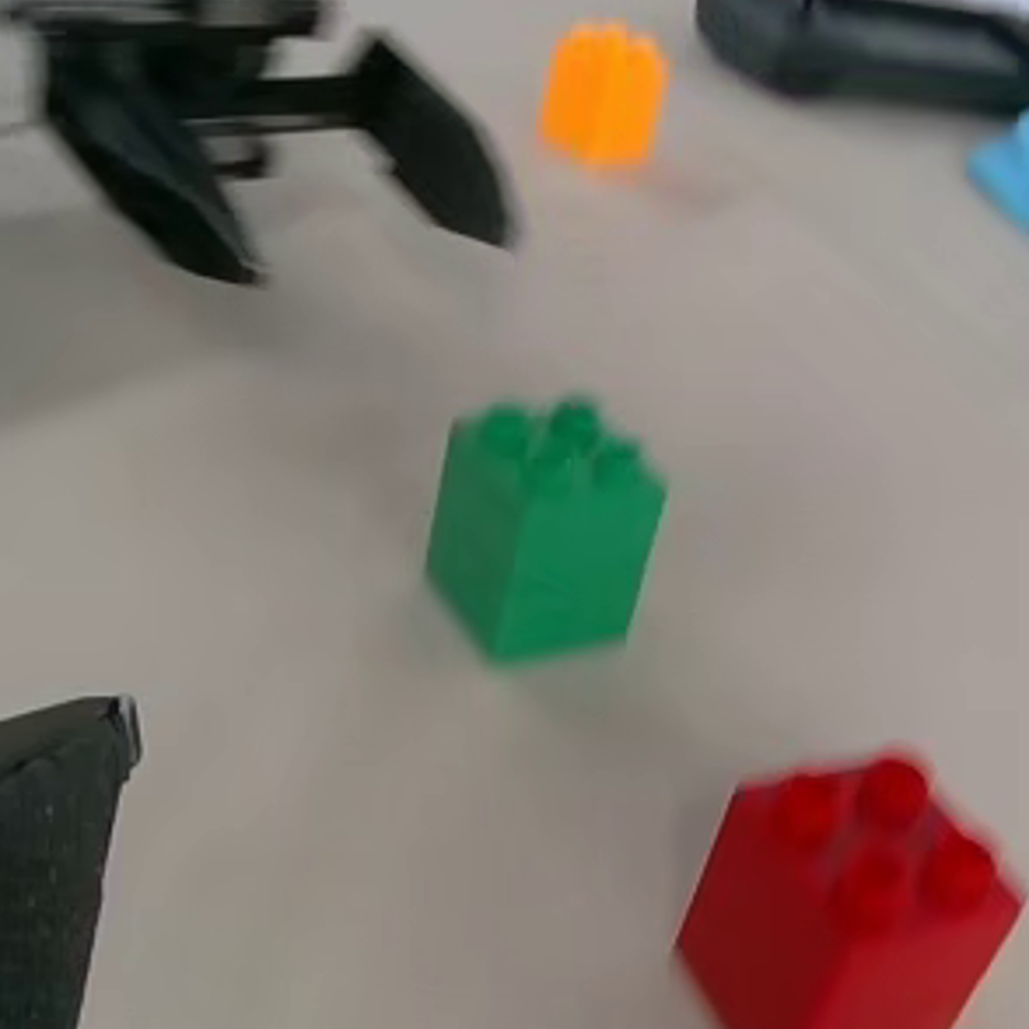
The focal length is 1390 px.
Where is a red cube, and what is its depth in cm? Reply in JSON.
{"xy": [845, 925], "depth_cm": 18.9}
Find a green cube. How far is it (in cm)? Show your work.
Pixel: (551, 502)
Edge pixels: (520, 661), (570, 399)
Size in pixels = √((570 − 520)² + (661 − 399)²) = 267 px
True size ≈ 5.2 cm
Depth = focal length × true size / size in pixels = 1390 × 5.2 / 267 = 27.1 cm
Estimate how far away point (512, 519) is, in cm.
25.9
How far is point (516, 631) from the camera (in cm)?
27.2
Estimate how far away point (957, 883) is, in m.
0.194
